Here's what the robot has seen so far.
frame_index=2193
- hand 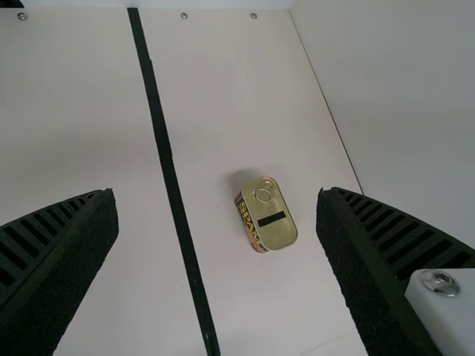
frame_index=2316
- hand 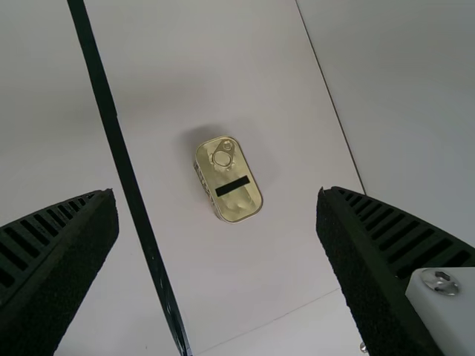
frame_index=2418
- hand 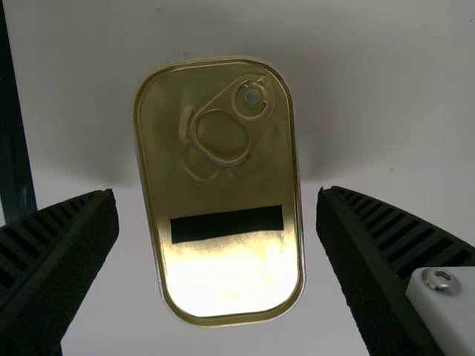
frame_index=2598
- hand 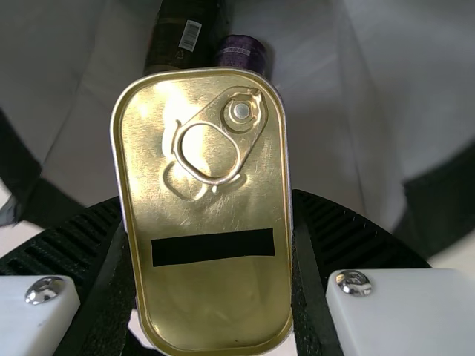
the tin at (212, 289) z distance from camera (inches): 3.8
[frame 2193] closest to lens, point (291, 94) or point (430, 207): point (430, 207)
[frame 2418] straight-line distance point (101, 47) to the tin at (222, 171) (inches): 3.6
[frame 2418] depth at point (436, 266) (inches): 2.7
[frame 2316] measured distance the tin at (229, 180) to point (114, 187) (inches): 5.6
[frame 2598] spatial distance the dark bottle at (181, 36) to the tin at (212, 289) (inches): 10.2
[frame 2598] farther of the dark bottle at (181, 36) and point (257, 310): dark bottle at (181, 36)
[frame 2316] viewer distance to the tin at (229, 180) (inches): 13.4
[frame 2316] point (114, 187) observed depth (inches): 14.0
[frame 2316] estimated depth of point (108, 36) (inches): 14.9
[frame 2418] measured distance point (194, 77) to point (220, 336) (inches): 6.0
